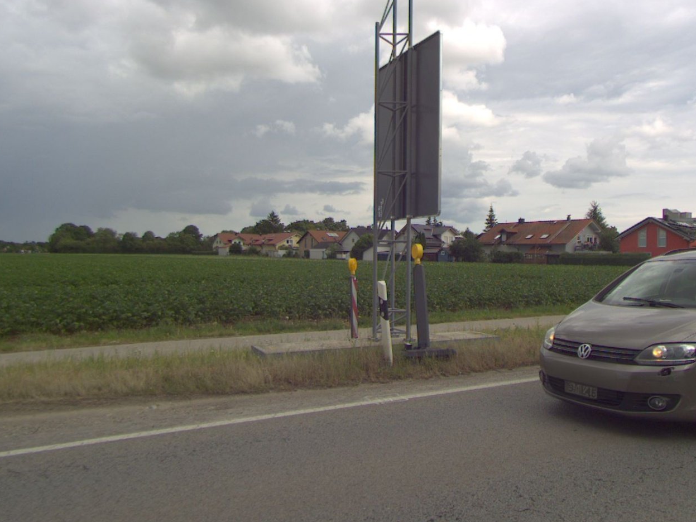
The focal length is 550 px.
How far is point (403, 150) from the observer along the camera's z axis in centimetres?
807

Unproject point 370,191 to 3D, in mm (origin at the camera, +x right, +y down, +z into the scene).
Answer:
(397, -1136, 9231)

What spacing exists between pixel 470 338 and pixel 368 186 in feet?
8.52

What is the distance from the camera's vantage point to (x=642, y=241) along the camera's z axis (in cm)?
6562

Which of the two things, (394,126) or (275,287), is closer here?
(394,126)

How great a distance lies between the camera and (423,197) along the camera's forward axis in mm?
7733

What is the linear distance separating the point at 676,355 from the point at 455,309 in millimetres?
10492

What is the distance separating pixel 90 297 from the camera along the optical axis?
40.2 ft

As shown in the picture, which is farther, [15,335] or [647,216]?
[647,216]

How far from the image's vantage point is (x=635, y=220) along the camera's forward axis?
66.0 metres

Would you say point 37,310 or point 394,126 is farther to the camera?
point 37,310

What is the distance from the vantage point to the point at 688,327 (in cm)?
462

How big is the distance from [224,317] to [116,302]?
2288 mm

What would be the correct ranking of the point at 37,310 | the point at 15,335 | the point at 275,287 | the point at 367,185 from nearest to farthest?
the point at 367,185 → the point at 15,335 → the point at 37,310 → the point at 275,287

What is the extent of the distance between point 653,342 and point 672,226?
222ft

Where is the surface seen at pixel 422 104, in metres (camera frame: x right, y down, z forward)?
(1.08, -2.16, 7.77)

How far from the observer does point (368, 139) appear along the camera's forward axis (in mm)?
9218

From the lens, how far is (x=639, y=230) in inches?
2605

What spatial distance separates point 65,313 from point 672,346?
36.2 ft

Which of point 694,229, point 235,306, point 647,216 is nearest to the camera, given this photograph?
point 235,306

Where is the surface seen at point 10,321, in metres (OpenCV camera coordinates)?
(-6.52, 1.11, 11.29)

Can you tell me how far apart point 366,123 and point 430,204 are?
1535 mm

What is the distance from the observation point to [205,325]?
482 inches
